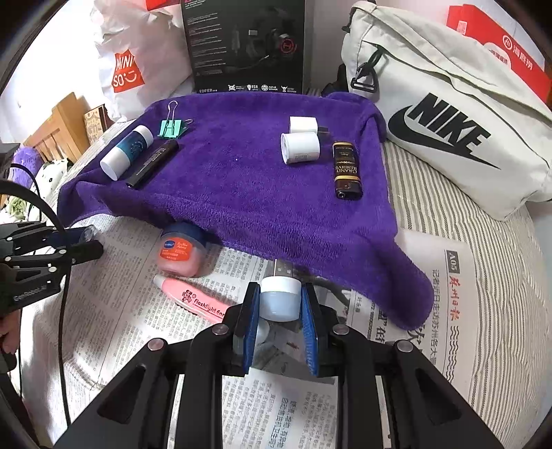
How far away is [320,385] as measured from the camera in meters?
0.101

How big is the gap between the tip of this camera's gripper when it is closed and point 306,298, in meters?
0.031

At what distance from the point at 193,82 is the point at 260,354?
1.492 ft

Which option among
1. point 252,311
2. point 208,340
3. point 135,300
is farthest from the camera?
point 135,300

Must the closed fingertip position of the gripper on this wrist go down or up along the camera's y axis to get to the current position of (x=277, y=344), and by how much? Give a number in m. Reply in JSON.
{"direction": "down", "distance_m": 0.030}

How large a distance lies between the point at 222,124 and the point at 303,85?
15.8 centimetres

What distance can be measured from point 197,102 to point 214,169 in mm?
160

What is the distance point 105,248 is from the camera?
15.5 cm

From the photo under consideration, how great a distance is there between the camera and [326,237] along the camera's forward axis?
4.48 inches

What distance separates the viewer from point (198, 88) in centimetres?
31.8

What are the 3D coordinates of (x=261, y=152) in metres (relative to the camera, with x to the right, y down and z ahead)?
(-0.020, -0.086, 0.209)

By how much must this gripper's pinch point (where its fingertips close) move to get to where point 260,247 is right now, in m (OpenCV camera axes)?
(-0.013, -0.029, 0.002)

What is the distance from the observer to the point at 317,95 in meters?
0.322

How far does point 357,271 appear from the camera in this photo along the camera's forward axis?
0.386 ft

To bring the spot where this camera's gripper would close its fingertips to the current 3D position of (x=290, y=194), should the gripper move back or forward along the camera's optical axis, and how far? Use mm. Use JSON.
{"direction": "forward", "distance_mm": 47}

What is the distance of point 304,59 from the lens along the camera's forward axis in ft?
0.822

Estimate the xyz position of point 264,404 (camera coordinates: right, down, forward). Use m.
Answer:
(-0.010, 0.099, 0.095)

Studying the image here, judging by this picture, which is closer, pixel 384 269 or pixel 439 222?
pixel 384 269

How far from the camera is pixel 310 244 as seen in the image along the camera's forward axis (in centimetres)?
11.7

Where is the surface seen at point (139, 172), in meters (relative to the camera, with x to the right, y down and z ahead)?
(-0.155, -0.069, 0.188)

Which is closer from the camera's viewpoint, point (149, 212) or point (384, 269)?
point (384, 269)

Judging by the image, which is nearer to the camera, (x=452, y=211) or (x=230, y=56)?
(x=452, y=211)

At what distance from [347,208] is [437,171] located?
0.163 meters

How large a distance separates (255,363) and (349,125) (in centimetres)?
25.3

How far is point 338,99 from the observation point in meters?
0.227

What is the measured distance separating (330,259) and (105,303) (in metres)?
0.181

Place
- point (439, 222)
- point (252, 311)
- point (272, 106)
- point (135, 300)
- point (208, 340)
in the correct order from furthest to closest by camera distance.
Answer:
1. point (272, 106)
2. point (439, 222)
3. point (135, 300)
4. point (252, 311)
5. point (208, 340)
